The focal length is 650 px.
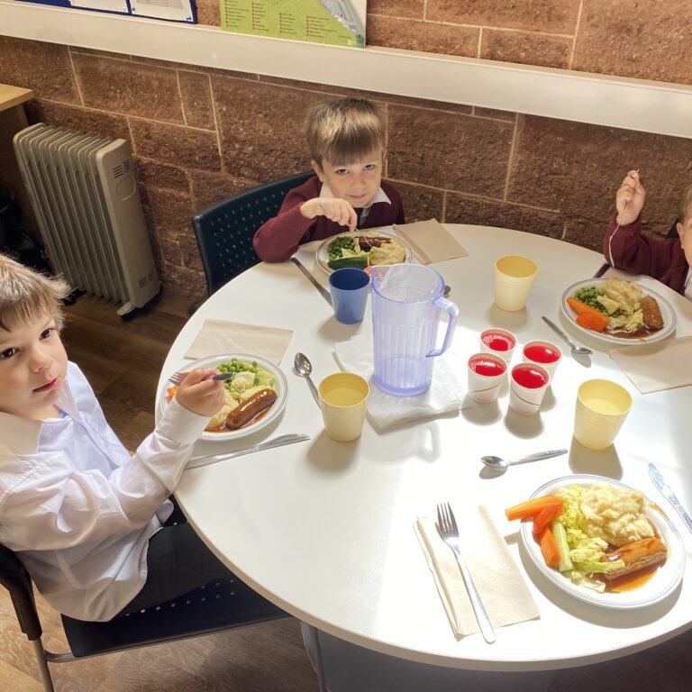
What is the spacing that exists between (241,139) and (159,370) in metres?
0.93

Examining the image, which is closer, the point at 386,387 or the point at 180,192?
the point at 386,387

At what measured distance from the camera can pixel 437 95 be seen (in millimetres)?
1884

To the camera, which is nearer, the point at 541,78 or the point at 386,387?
the point at 386,387

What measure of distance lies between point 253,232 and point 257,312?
0.49 m

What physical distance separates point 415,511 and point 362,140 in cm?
109

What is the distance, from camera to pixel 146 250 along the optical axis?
2.76 metres

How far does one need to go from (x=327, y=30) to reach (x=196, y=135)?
2.32ft

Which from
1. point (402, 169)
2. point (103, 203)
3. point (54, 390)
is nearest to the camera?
point (54, 390)

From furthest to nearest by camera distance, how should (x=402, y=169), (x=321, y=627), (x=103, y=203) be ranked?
(x=103, y=203)
(x=402, y=169)
(x=321, y=627)

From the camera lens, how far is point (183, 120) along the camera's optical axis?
240 cm

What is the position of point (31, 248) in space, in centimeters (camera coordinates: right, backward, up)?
(-140, -289, 44)

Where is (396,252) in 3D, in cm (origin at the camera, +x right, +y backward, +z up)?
(13, -162, 23)

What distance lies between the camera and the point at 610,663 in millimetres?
1600

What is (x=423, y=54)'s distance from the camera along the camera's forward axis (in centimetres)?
187

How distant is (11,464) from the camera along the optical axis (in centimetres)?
100

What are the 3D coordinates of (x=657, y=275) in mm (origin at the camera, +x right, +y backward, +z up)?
(781, -1627, 178)

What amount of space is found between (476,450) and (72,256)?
2.26 m

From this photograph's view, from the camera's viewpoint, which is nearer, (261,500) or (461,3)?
(261,500)

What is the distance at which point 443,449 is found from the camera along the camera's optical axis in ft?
3.65

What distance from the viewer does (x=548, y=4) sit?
169 cm

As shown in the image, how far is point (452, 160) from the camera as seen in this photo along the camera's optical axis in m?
2.05

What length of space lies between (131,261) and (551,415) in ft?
6.64
